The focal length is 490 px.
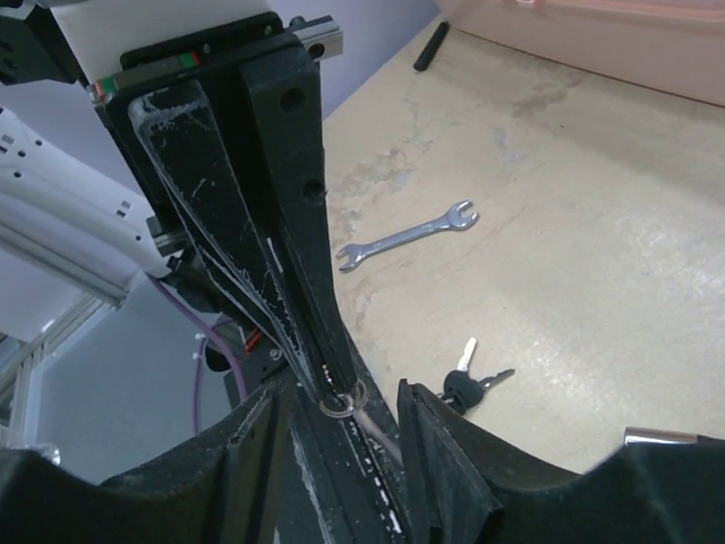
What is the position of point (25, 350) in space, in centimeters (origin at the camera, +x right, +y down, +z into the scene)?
(-67.3, 15.7, 95.3)

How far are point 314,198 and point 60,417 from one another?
2.547 ft

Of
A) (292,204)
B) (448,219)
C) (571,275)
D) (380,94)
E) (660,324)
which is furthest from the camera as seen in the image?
(380,94)

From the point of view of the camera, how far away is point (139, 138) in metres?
0.13

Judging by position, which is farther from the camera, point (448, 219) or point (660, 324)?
point (448, 219)

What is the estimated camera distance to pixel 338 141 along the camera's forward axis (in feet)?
2.35

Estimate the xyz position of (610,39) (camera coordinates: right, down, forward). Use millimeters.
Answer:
(218, -205, 438)

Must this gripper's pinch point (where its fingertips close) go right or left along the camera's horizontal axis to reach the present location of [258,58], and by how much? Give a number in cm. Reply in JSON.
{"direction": "left", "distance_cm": 2.5}

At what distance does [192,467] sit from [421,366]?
0.43 meters

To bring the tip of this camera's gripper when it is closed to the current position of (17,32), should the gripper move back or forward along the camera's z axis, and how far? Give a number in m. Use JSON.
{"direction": "forward", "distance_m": 0.057}

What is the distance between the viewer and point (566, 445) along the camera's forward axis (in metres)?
0.36

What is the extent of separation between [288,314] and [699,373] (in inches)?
12.07

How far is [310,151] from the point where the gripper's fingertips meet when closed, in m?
0.07

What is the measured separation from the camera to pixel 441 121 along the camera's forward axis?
2.005ft

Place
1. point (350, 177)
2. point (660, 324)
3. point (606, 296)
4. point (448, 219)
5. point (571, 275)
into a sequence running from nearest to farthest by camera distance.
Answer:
1. point (660, 324)
2. point (606, 296)
3. point (571, 275)
4. point (448, 219)
5. point (350, 177)

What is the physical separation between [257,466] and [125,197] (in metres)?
0.46

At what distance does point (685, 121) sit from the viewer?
432 mm

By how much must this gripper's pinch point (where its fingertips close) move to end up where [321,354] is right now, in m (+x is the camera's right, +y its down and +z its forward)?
(-0.010, 0.003, 0.038)

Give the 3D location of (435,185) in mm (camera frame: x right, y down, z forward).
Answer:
(82, -98, 563)

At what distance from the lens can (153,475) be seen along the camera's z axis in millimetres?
38

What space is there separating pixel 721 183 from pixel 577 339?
0.17 meters

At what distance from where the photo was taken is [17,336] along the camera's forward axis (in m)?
0.93

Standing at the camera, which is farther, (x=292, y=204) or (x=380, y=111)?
(x=380, y=111)

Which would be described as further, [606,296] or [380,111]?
[380,111]

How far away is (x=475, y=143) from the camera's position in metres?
0.56

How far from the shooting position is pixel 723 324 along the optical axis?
0.34 metres

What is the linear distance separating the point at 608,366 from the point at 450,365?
12.9cm
